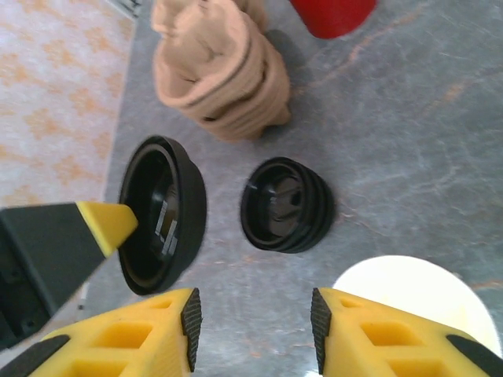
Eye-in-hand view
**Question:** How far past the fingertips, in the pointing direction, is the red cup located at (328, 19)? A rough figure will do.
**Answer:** About 12 inches.

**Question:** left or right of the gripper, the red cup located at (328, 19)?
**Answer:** Right.

